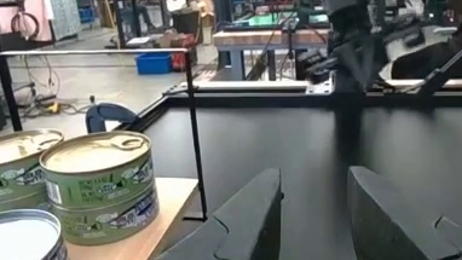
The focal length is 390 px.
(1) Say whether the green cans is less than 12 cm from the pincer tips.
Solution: No
